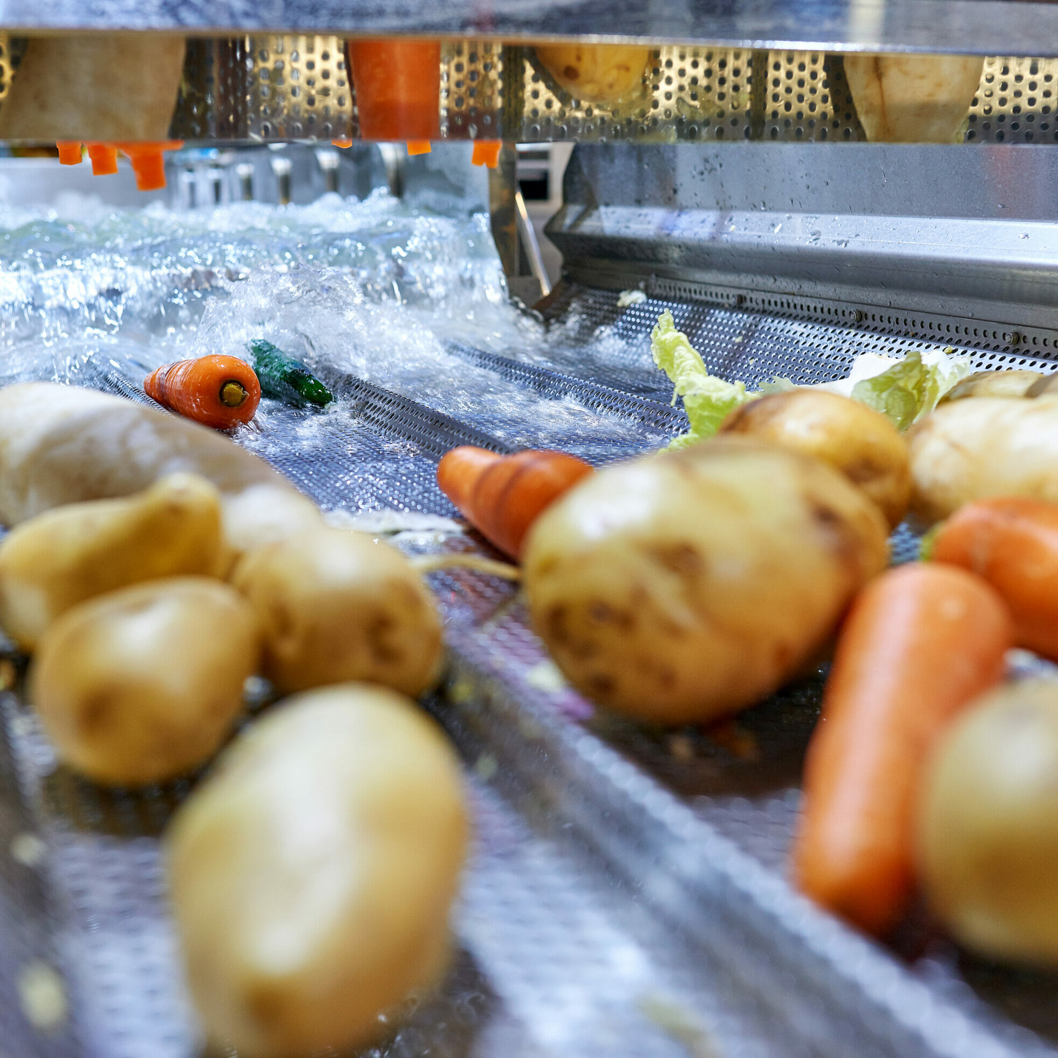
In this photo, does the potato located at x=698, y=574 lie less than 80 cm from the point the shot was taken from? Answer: Yes
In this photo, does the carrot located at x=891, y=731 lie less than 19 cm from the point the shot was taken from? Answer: No
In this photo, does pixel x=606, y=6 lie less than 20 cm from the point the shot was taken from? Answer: No
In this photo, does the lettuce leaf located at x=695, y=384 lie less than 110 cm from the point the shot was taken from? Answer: Yes
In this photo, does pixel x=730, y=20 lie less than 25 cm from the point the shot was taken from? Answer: No
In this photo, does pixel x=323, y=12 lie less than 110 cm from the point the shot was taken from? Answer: Yes
